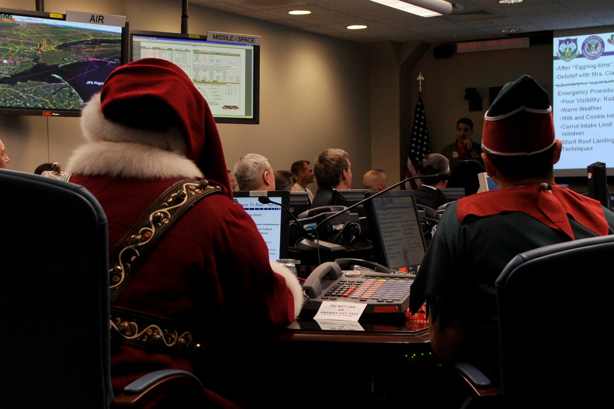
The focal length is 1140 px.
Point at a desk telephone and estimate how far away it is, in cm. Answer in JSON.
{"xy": [358, 286], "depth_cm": 358.6}
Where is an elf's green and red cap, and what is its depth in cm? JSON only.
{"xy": [519, 120], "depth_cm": 311.8}
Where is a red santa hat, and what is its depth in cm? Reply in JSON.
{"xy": [160, 111], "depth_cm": 308.0}
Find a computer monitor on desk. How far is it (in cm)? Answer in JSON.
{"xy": [396, 230], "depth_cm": 431.1}
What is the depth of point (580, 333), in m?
2.667
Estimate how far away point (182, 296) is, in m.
2.980
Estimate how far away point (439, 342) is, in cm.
306.4
